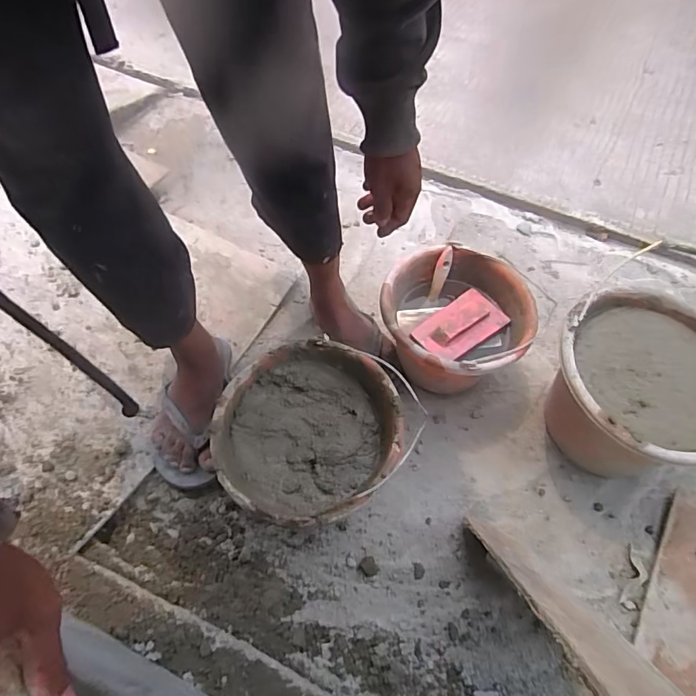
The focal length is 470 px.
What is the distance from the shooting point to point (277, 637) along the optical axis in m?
0.591

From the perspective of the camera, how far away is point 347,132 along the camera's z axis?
33.29 inches

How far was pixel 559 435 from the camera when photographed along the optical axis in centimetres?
72.8

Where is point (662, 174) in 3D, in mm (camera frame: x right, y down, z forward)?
(780, -432, 1102)

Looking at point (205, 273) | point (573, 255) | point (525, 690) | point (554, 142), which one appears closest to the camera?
point (525, 690)

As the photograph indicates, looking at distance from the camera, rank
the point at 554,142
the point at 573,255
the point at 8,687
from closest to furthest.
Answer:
the point at 8,687, the point at 573,255, the point at 554,142

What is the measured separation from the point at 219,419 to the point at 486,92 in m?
1.204

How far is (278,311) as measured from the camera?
2.869 ft

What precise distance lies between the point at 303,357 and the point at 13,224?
652 millimetres

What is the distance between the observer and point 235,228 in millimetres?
993

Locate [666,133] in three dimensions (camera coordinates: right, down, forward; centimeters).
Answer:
(84.5, -57.0, 117.6)

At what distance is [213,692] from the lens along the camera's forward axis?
0.521 metres

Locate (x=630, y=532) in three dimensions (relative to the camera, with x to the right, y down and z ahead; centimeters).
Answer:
(41.9, 27.3, 67.2)

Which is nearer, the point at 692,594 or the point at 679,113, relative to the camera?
the point at 692,594

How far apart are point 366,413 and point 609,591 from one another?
16.40 inches

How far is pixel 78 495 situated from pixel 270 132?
1.762ft

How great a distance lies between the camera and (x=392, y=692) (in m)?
0.572

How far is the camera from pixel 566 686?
0.583 m

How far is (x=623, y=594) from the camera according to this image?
0.631 meters

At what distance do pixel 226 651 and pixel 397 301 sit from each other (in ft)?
1.728

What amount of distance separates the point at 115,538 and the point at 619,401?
700 mm

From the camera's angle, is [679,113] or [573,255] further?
[679,113]

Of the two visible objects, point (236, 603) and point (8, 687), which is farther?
point (236, 603)
